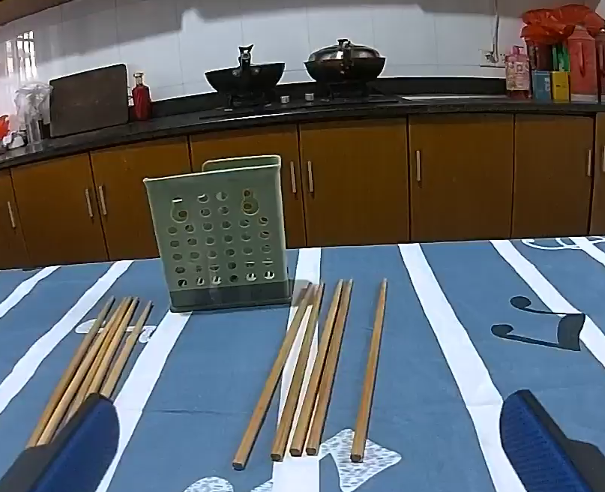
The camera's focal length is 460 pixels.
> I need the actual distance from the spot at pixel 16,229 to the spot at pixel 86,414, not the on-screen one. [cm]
approximately 186.3 centimetres
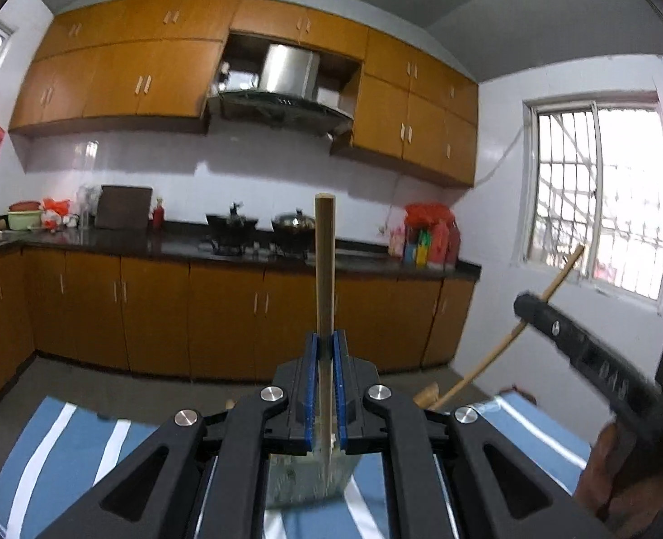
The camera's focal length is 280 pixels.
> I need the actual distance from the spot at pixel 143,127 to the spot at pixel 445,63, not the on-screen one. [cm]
approximately 227.9 centimetres
